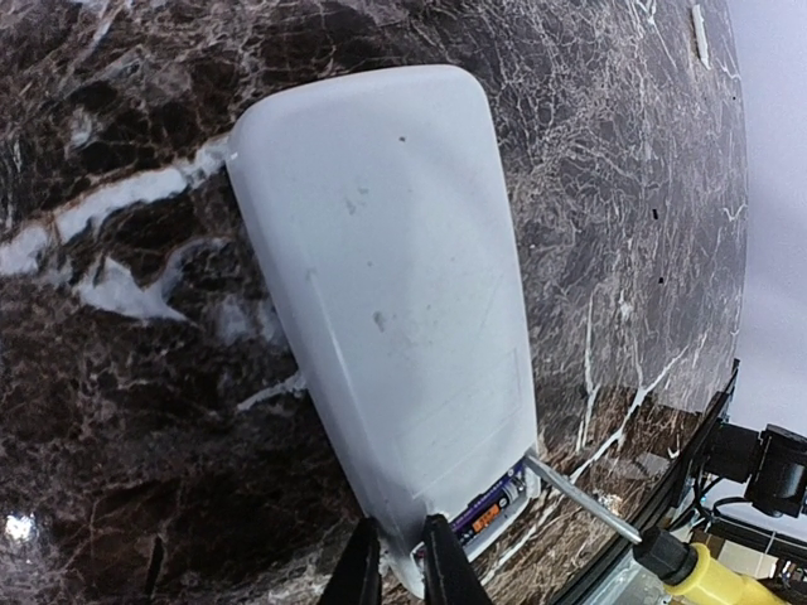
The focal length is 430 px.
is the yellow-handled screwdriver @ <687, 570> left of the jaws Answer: No.
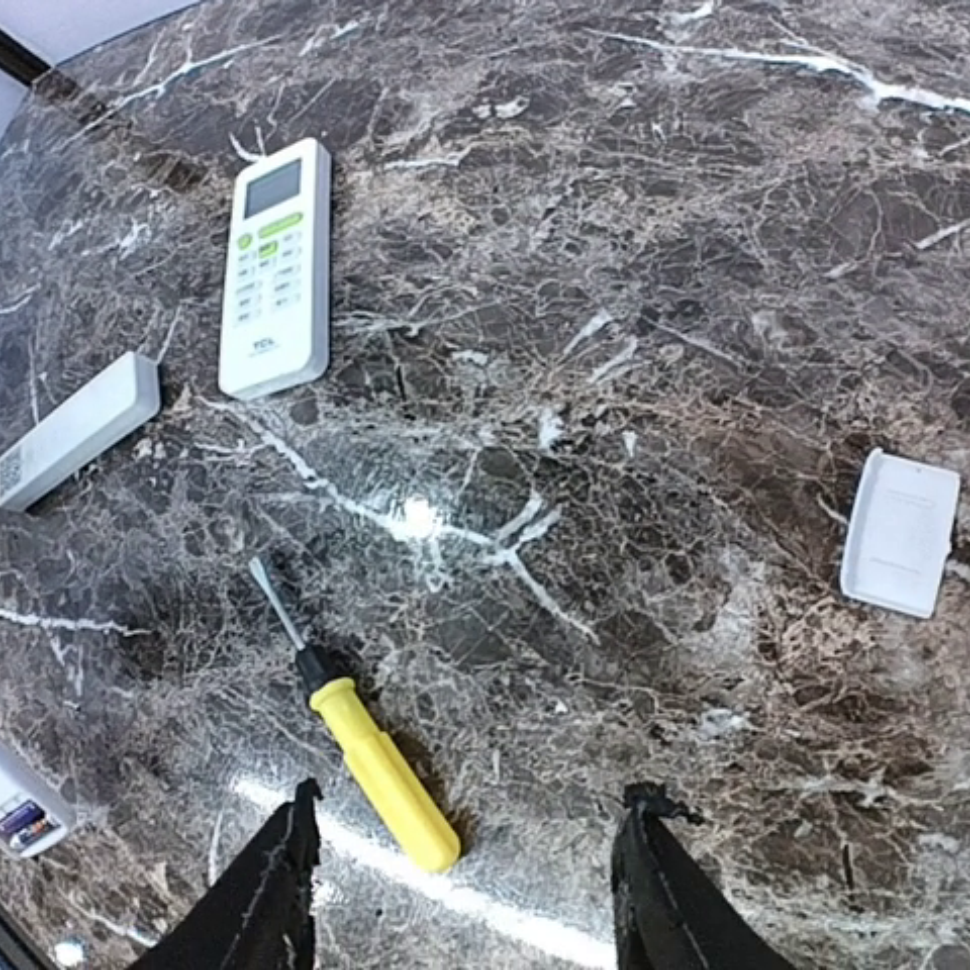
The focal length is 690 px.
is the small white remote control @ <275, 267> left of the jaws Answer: Yes.
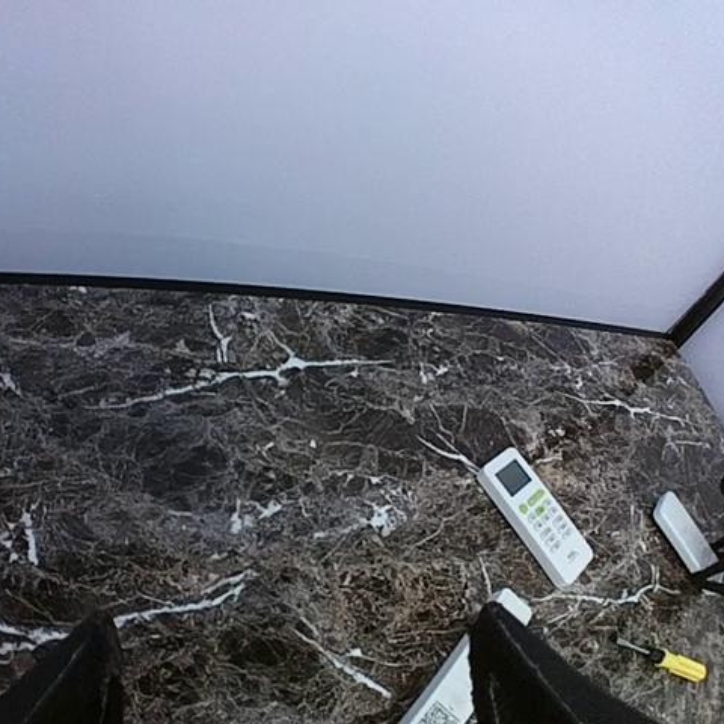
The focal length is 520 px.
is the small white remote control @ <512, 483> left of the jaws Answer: No.
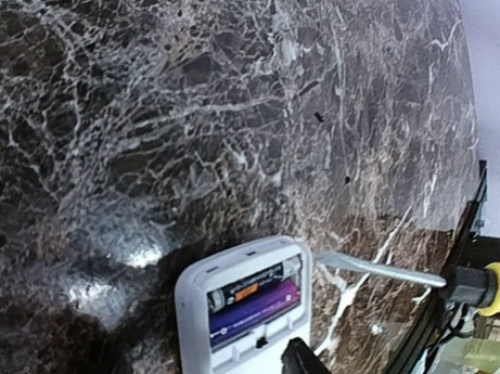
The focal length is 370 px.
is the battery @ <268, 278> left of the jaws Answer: No.
